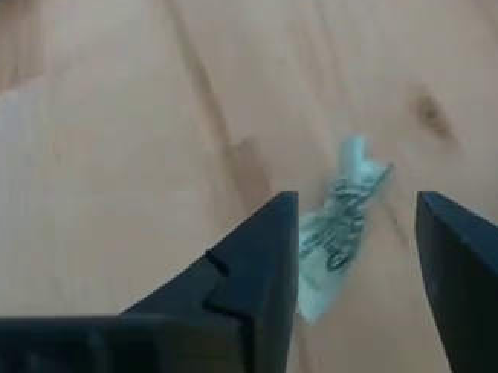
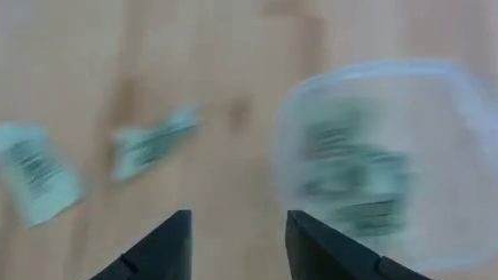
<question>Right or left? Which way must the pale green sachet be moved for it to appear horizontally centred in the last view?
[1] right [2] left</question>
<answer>1</answer>
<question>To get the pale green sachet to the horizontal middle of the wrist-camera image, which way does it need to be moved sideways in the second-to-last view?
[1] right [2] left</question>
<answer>2</answer>
